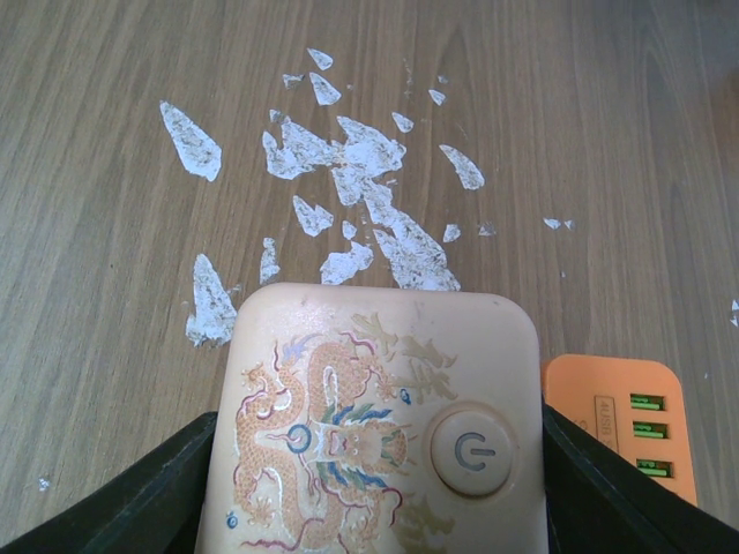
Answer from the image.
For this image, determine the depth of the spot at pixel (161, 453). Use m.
0.070m.
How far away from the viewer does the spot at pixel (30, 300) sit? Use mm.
140mm.
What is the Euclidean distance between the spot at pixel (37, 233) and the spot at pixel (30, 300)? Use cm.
2.3cm.
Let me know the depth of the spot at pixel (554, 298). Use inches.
8.2in.
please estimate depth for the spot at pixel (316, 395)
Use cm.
7.6cm.
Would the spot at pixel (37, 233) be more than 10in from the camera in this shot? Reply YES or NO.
NO.
